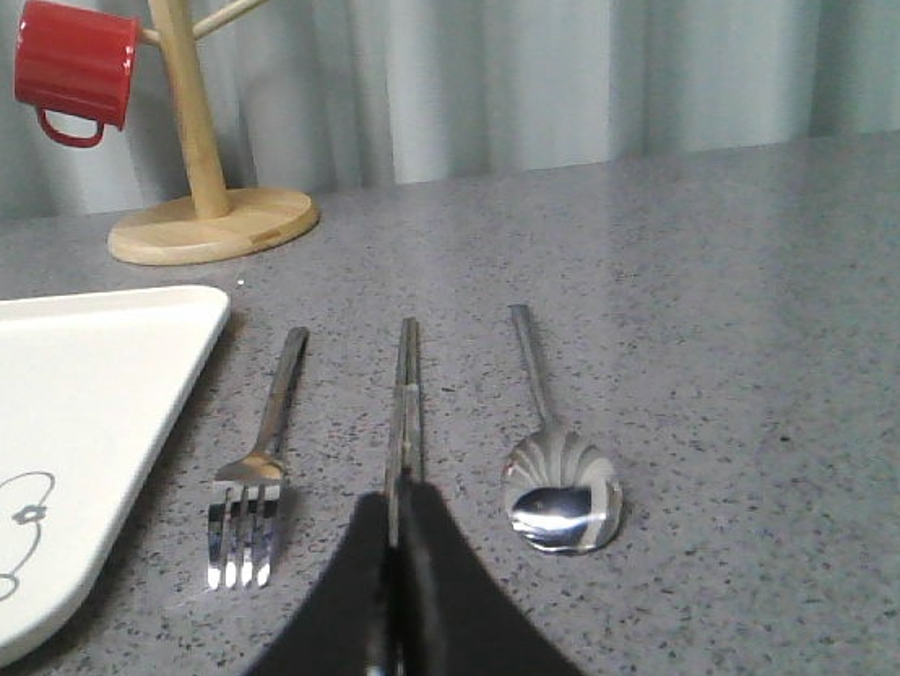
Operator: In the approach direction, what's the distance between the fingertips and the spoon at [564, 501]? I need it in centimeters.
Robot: 11.7cm forward.
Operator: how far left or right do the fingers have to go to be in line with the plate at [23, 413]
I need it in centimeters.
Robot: Should be 16.3cm left.
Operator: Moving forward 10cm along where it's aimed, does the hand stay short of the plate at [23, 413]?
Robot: Yes
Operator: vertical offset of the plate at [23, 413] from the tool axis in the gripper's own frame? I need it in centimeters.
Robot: Go 8.8cm down.
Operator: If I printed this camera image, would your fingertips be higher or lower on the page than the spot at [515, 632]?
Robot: The fingertips are higher in the camera image.
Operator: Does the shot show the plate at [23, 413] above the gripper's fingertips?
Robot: Yes.
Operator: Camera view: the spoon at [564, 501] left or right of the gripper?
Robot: Right, judging by the image.
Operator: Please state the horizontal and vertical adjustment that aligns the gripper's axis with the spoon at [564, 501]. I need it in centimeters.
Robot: Go 5.2cm right and 6.7cm down.
